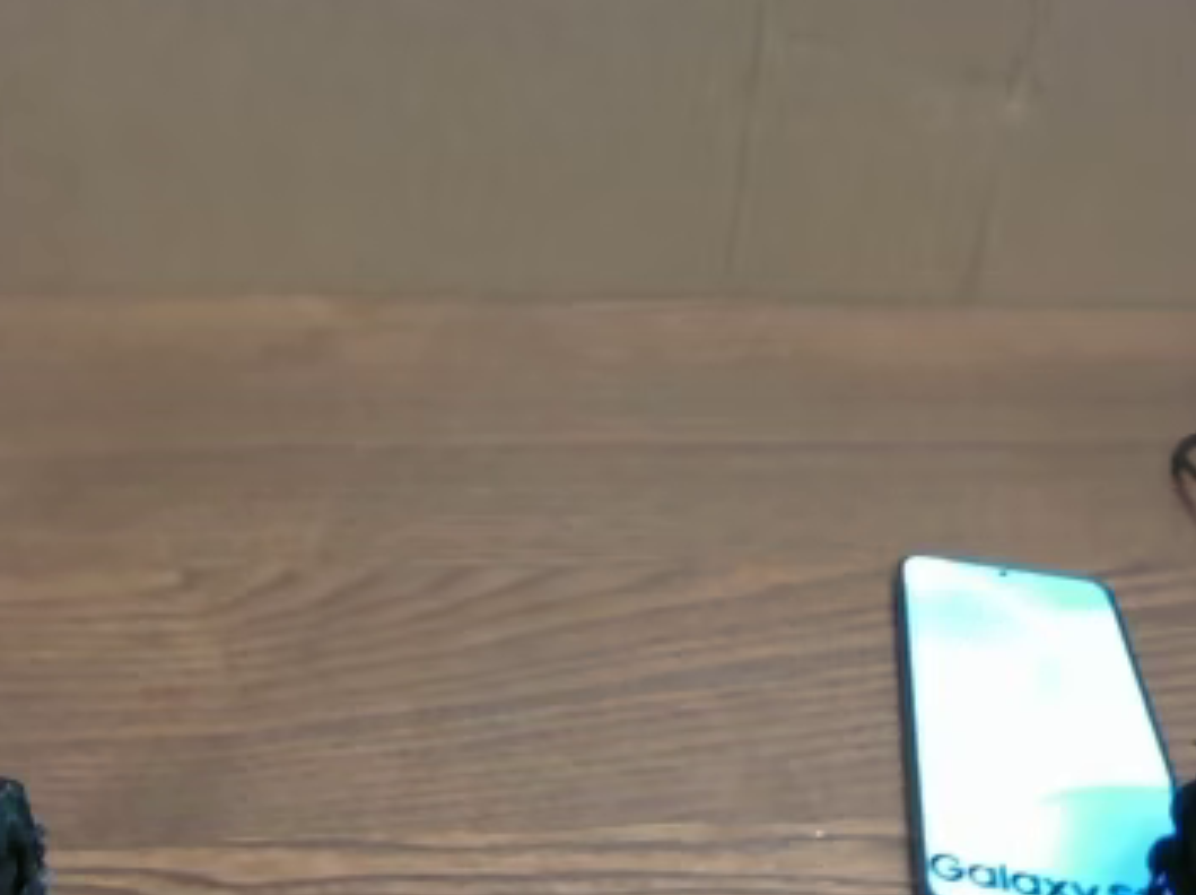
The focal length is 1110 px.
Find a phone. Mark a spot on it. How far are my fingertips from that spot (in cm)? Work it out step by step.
Where the fingertips would meet: pixel (563, 839), depth ~ 9.5 cm
Phone: pixel (1035, 757), depth ~ 32.5 cm
Forward = object depth - fingertip depth = 32.5 - 9.5 = 23.0 cm
Right of the fingertips ~ 13.8 cm
Down from the fingertips ~ 5.8 cm
Straight-line distance = sqrt(forward**2 + right**2 + down**2) = sqrt(23.0**2 + 13.8**2 + 5.8**2) = 27.4 cm
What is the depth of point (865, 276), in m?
0.637
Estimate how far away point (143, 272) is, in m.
0.602
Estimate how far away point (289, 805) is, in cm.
30.6
